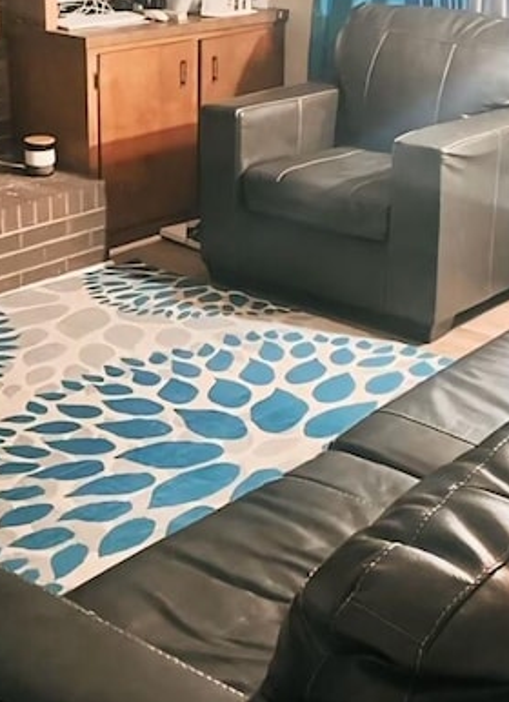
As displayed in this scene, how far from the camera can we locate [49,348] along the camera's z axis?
379cm

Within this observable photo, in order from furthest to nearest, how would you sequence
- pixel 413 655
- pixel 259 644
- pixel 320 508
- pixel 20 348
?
1. pixel 20 348
2. pixel 320 508
3. pixel 259 644
4. pixel 413 655

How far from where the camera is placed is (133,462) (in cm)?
315

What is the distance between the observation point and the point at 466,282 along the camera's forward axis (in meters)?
3.91

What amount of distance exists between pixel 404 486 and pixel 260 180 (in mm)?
1958

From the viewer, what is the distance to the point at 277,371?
366cm

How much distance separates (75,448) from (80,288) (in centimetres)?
113

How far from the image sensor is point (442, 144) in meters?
3.68

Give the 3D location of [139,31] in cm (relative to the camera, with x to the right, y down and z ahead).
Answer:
(-39, -109, 452)

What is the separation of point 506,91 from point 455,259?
66 cm

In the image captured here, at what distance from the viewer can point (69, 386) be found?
354cm

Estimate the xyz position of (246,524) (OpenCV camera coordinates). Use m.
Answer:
(-0.01, 0.26, 2.10)

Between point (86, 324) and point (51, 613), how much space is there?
2518 mm

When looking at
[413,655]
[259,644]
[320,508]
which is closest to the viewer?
[413,655]

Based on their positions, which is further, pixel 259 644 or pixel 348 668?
pixel 259 644

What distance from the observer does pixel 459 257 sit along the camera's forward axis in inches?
151

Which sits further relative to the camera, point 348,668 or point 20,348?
point 20,348

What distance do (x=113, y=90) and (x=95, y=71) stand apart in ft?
0.32

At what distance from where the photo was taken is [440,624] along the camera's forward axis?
3.85 ft

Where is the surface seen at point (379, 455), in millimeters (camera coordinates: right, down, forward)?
(213, 178, 2339)

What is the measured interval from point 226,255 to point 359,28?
0.94 meters

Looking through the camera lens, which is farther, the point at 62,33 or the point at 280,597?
the point at 62,33

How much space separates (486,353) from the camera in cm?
278
